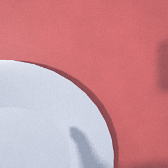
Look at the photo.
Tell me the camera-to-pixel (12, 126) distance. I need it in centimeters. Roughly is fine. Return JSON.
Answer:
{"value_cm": 17}
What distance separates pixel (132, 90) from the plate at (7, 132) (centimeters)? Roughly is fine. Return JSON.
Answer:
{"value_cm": 14}
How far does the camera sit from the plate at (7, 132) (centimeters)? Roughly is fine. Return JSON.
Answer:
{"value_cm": 17}
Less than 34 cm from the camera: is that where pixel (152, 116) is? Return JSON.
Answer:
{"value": true}
